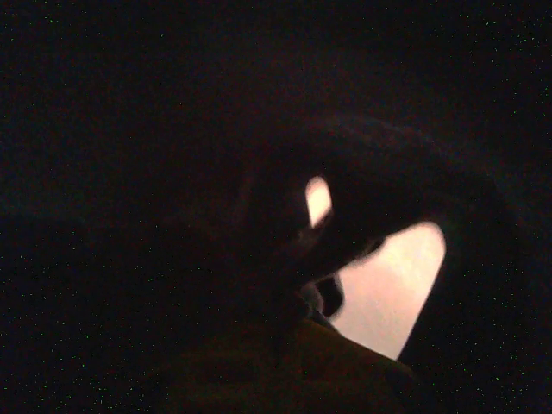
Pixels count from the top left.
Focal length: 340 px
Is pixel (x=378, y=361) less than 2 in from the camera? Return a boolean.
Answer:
False
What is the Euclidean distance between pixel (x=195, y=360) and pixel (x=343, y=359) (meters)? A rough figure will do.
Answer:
It's about 0.03 m.
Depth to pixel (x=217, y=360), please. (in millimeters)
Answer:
About 72 mm from the camera.
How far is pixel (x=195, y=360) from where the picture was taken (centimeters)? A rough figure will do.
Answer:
Estimated at 7 cm.
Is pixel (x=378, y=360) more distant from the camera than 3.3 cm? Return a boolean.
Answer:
True
